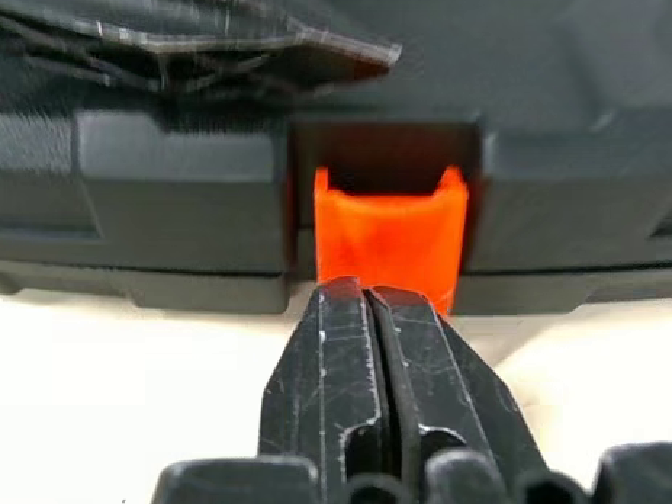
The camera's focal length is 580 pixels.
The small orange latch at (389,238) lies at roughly 3.8 inches from the camera.
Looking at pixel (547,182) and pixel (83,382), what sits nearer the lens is pixel (547,182).
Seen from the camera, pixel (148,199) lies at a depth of 4.2 inches.
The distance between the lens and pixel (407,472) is 2.4 inches.
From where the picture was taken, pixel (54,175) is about 4.1 inches away.
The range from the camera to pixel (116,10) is 3.6 inches.
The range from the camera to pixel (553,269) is 5.0 inches.
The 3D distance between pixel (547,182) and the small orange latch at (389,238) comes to 1.2 inches.
